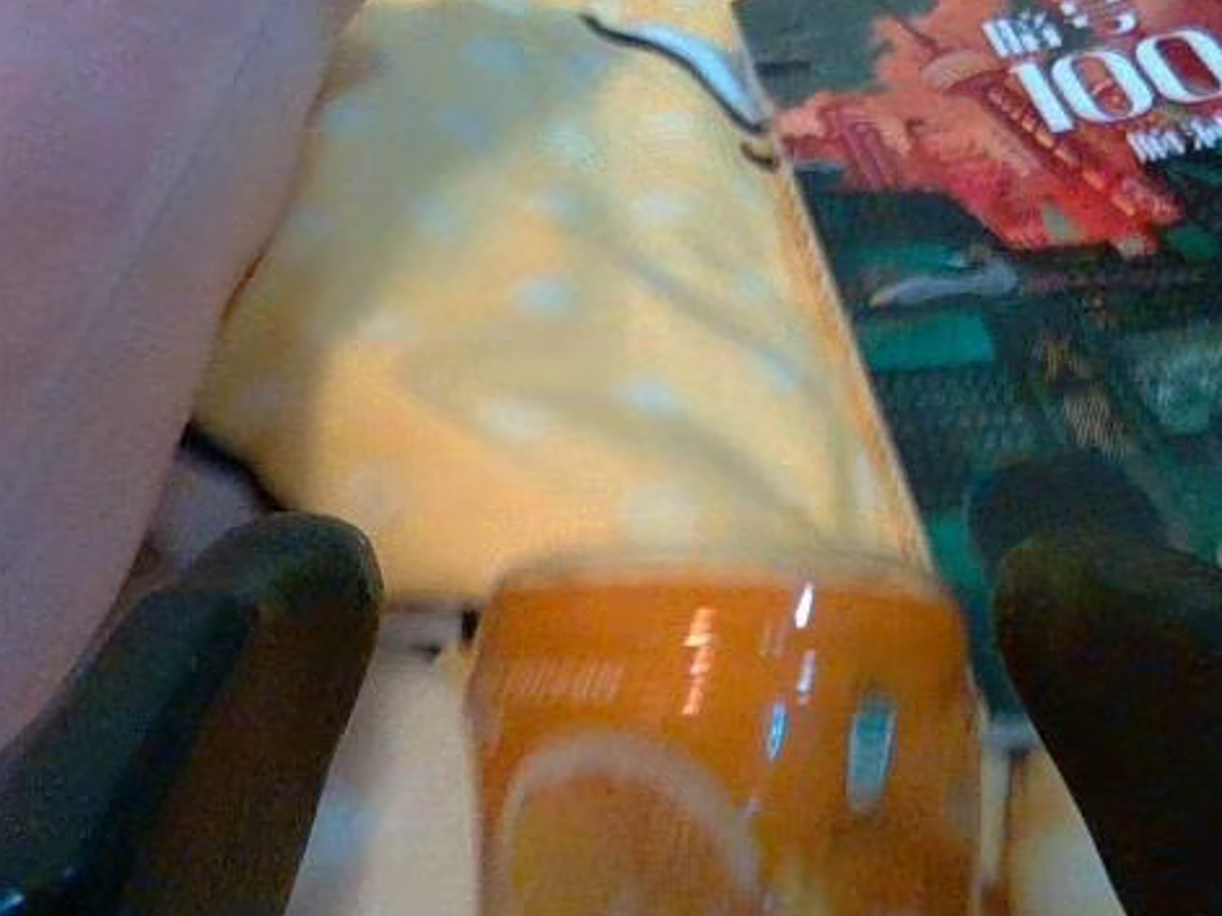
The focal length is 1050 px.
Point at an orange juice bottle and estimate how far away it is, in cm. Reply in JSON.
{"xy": [727, 826], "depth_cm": 9.6}
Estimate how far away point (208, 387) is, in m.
0.170
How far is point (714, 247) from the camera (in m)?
0.212
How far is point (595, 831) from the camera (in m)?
0.099
